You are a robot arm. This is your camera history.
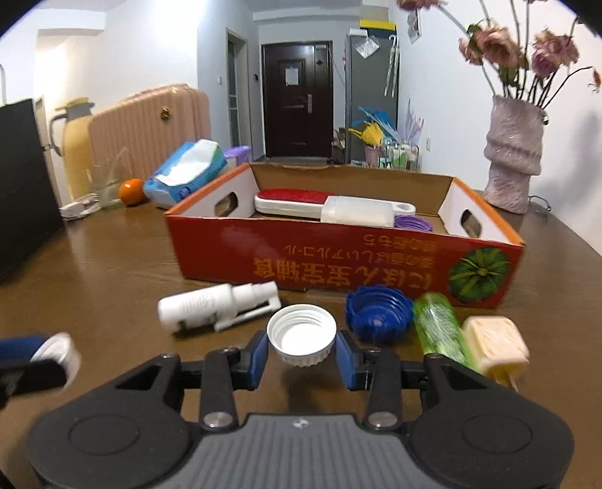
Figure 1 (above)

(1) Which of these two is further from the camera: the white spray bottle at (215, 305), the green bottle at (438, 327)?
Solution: white spray bottle
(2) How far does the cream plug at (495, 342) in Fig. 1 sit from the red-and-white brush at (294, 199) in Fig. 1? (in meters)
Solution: 0.307
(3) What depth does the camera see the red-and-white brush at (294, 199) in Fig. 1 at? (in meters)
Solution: 0.380
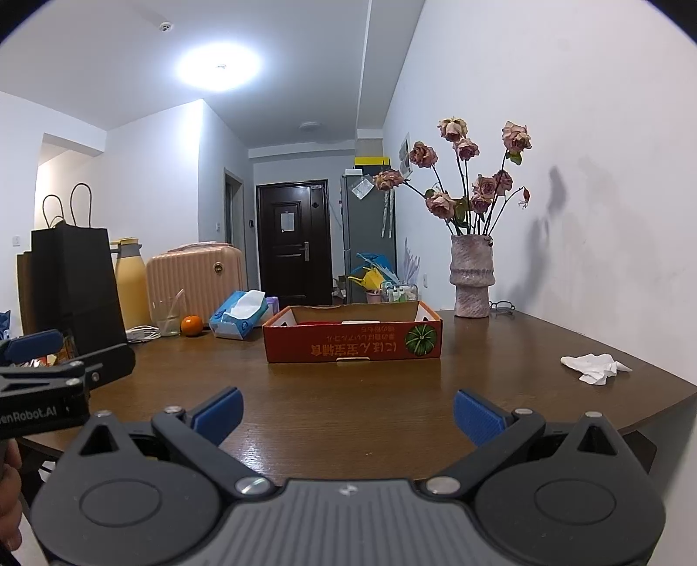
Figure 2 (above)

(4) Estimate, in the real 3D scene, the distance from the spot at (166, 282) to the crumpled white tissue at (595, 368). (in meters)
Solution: 1.056
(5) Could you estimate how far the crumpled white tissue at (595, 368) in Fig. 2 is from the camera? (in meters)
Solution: 0.414
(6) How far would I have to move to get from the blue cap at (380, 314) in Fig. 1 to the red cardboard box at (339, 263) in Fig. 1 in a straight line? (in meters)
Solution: 0.055
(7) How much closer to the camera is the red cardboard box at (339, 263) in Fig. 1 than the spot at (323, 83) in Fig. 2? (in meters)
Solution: 2.454
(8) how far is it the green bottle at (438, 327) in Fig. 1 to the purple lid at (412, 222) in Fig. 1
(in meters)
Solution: 0.198
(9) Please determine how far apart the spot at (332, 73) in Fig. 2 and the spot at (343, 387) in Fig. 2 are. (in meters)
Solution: 3.176
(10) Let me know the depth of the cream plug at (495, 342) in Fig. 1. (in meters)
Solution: 0.148
